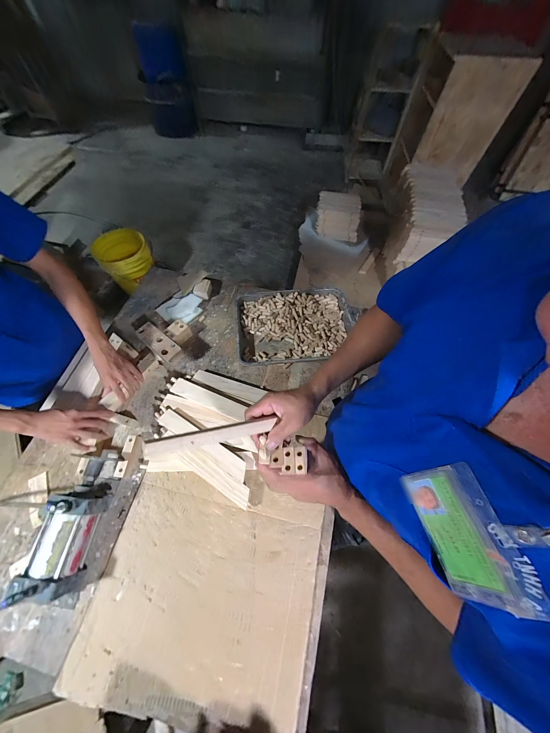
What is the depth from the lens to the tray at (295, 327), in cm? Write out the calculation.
Edge pixels: (238, 329), (353, 324)
Physical size across the line of sight ≈ 39.6 cm
Size in the image = √((353 - 238)² + (329 - 324)²) = 115 px
Focal length ≈ 250 px
Distance from the camera = focal length × physical size / size in the image = 250 × 39.6 / 115 = 86.1 cm
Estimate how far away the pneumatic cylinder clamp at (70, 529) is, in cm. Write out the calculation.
Edge pixels: (104, 450), (40, 603)
Physical size across the line of sight ≈ 39.1 cm
Size in the image = √((104 - 40)² + (603 - 450)²) = 166 px
Distance from the camera = focal length × physical size / size in the image = 250 × 39.1 / 166 = 58.9 cm
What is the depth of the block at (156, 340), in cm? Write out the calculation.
Edge pixels: (140, 327), (175, 358)
Physical size across the line of sight ≈ 14.8 cm
Size in the image = √((175 - 140)² + (358 - 327)²) = 47 px
Distance from the camera = focal length × physical size / size in the image = 250 × 14.8 / 47 = 78.7 cm
